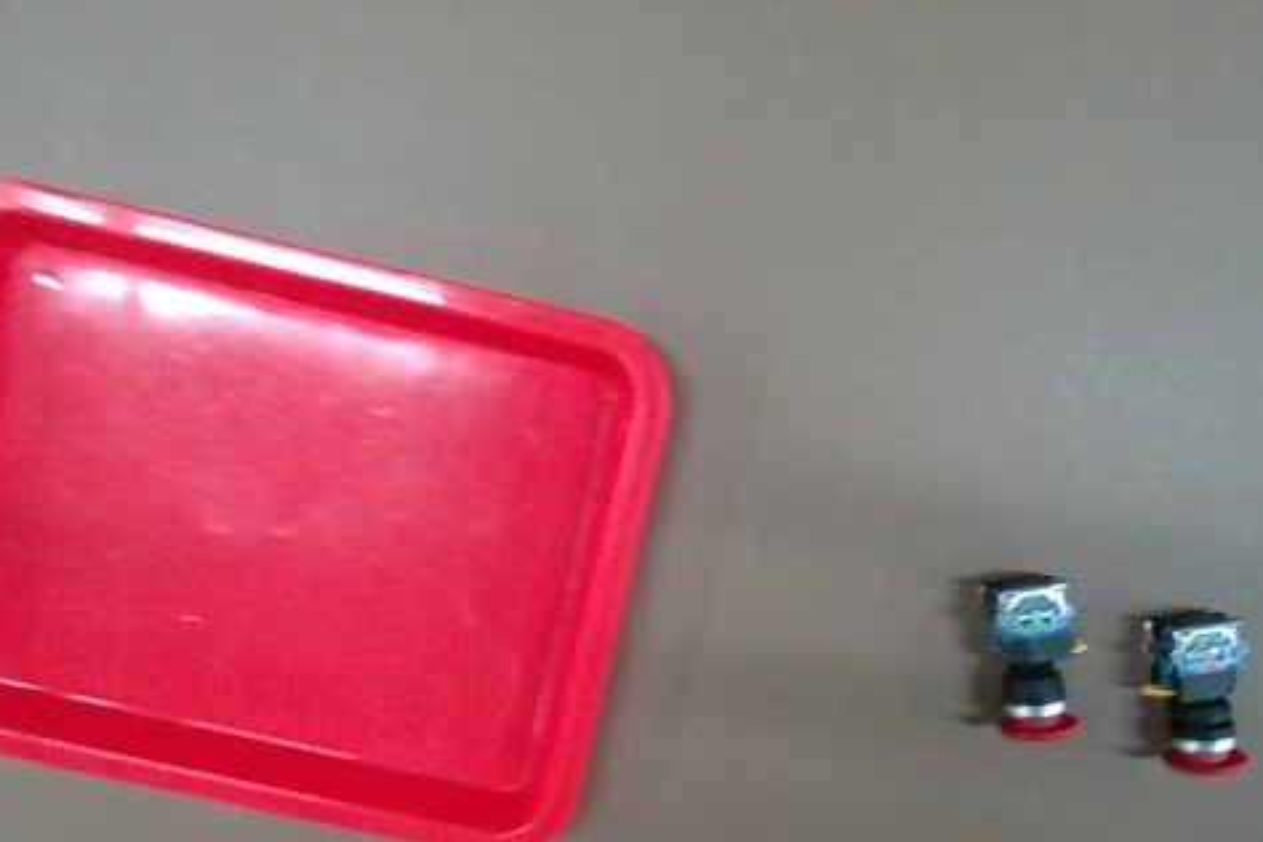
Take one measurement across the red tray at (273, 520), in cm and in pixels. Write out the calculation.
Physical size ≈ 26.1 cm
Opposite edges: (195, 793), (315, 255)
Size in the image = sqrt((315 - 195)^2 + (793 - 255)^2) = 551 px
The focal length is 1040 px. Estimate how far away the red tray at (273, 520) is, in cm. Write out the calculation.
Distance = focal length * physical size / size in the image = 1040 * 26.1 / 551 = 49.3 cm
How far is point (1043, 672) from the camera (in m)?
0.500
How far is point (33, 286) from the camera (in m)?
0.479
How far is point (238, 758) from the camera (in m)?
0.510
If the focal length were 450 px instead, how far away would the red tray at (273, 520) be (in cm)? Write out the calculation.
Distance = focal length * physical size / size in the image = 450 * 26.1 / 551 = 21.3 cm
